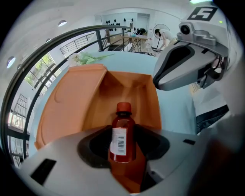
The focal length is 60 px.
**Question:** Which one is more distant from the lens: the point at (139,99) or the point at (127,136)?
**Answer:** point at (139,99)

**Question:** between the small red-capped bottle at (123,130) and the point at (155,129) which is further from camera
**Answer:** small red-capped bottle at (123,130)

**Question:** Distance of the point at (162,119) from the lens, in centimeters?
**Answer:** 13.7

